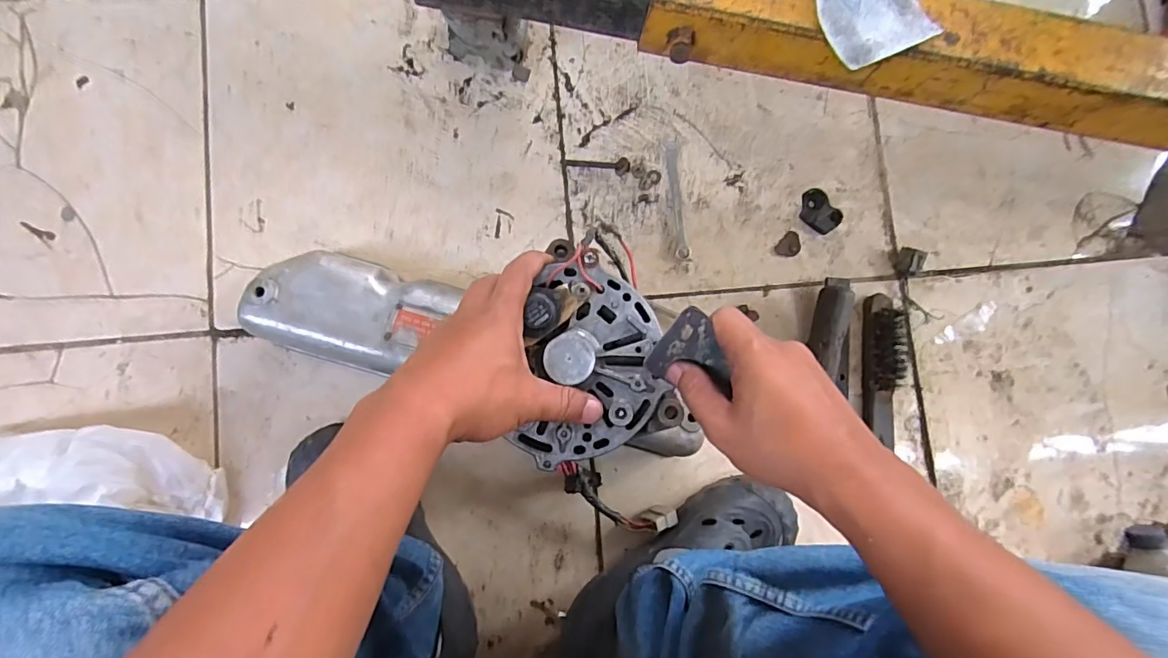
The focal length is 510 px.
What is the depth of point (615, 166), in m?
0.594
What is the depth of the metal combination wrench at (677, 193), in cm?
61.8
